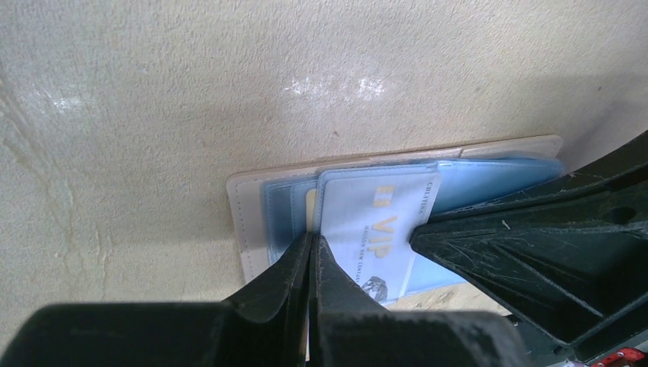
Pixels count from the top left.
> how far away is point x=348, y=180 from the camera in this shot
Answer in cm. Return JSON.
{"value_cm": 13.8}
> how far away is point x=448, y=202 from the camera in this shot
Answer in cm. Return JSON.
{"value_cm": 16.2}
> how far away is point x=102, y=63 from the camera in this shot
Answer in cm. Return JSON.
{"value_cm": 9.1}
> how far away is point x=439, y=237 from the camera in this shot
Answer in cm. Return JSON.
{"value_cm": 15.4}
> how far away is point x=27, y=121 from the camera in this shot
Answer in cm. Return JSON.
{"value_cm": 9.5}
